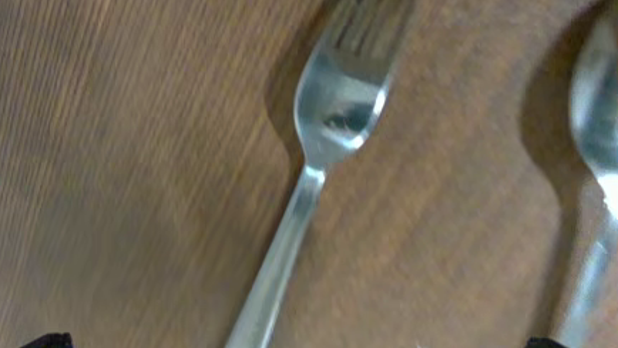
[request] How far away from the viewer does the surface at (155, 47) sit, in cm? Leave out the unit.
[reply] 17.6
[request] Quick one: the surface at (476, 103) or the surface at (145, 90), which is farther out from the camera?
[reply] surface at (145, 90)
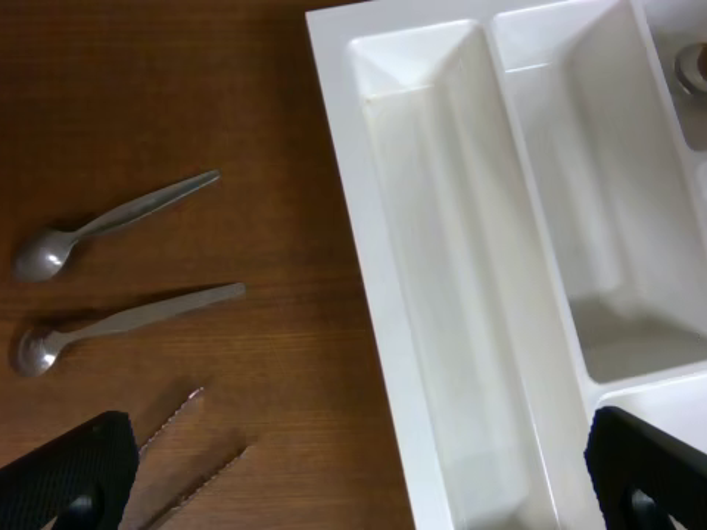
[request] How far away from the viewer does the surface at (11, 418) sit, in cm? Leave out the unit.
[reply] 26.9
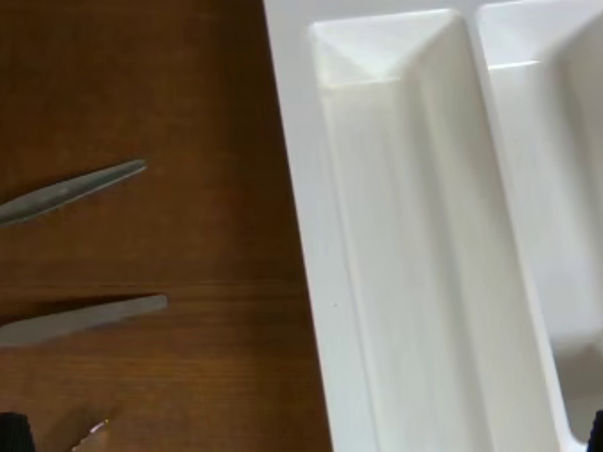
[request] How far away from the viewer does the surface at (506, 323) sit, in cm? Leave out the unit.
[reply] 26.3
